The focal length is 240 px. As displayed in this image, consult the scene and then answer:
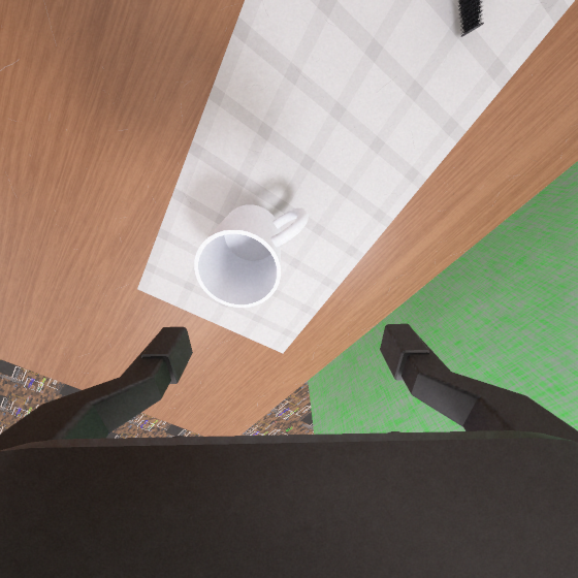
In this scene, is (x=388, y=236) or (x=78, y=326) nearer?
(x=388, y=236)

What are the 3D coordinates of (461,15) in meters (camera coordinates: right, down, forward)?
(0.141, -0.222, 0.192)

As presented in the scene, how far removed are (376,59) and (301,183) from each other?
12.1 centimetres

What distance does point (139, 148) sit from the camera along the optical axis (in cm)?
24.2

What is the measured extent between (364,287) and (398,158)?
0.16 m

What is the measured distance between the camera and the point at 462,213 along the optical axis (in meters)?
0.28

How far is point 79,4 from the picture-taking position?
192 millimetres

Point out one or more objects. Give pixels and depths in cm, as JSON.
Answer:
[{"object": "mug", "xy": [245, 258], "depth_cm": 30.0}]

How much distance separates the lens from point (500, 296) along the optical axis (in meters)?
0.52

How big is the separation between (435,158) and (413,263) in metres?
0.12

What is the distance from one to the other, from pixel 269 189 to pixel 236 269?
0.320ft

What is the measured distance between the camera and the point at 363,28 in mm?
204

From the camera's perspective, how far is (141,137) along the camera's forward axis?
238 mm

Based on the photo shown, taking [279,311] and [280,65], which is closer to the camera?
[280,65]

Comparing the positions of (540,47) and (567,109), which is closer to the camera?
(540,47)

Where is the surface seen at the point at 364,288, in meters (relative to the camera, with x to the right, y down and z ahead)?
(0.106, -0.001, 0.331)

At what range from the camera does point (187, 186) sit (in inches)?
10.26

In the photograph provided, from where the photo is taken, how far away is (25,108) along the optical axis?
22.4cm
